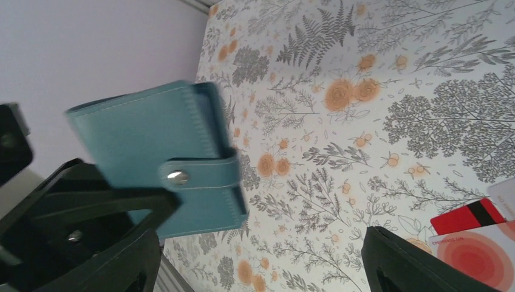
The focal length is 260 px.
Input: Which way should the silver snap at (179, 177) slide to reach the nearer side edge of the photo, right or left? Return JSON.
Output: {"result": "left"}
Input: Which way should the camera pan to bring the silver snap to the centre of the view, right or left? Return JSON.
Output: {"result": "left"}
